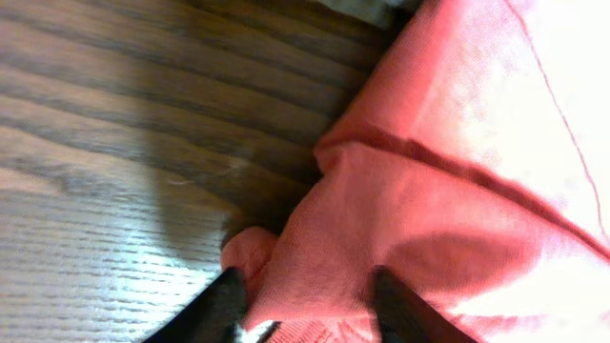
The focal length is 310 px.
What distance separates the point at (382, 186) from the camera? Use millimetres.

That's 97 millimetres.

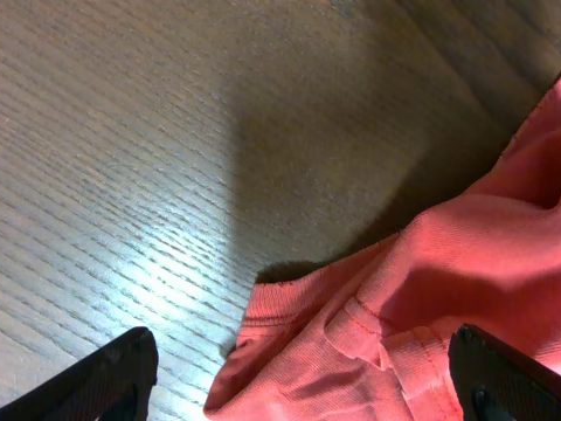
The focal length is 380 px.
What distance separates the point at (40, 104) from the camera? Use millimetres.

That's 148 millimetres.

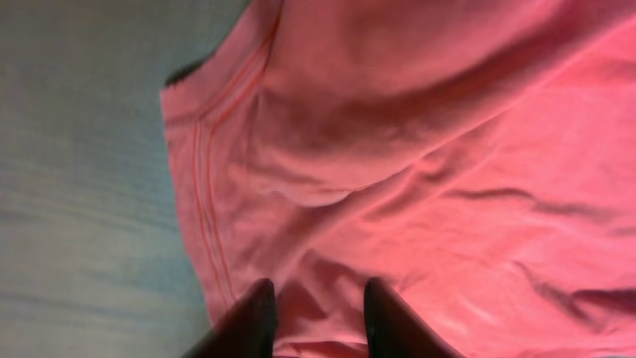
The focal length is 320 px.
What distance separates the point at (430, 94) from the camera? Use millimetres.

That's 161 millimetres.

